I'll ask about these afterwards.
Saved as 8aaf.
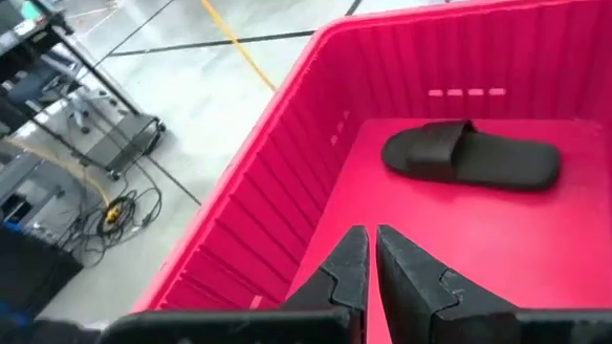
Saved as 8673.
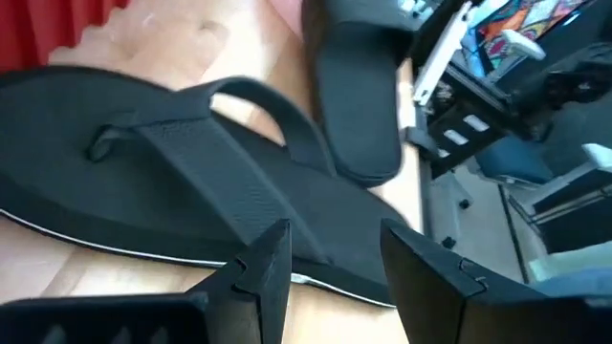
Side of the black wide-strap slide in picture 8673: left.
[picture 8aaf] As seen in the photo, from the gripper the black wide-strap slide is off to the right.
